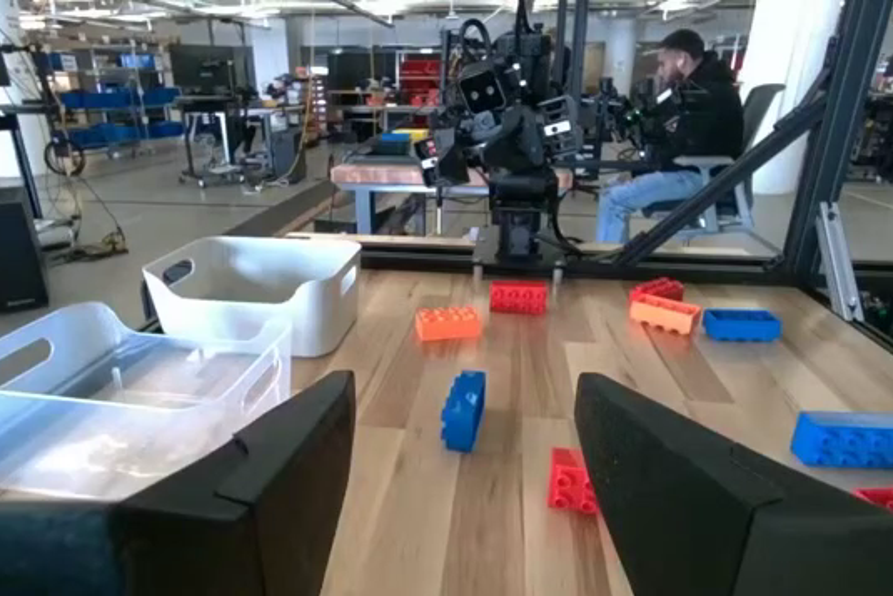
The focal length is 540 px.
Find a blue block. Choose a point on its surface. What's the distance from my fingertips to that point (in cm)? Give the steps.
Where the fingertips would meet: pixel (476, 399), depth ≈ 11.0 cm
Blue block: pixel (843, 439), depth ≈ 35.4 cm
Forward = object depth - fingertip depth = 35.4 - 11.0 = 24.4 cm
Right of the fingertips ≈ 26.7 cm
Down from the fingertips ≈ 7.0 cm
Distance = √(forward² + right² + down²) = √(24.4² + 26.7² + 7.0²) = 36.8 cm
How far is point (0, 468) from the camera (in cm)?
33.2
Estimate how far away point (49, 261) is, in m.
3.380
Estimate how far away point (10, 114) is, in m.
3.422
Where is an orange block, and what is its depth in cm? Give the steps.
Location: (668, 314)
Edges: (631, 305), (696, 321)
Apparent span = √((696 - 631)² + (321 - 305)²) = 67 px
Real span ≈ 6.6 cm
Depth = focal length · real span / apparent span = 540 · 6.6 / 67 = 53.2 cm
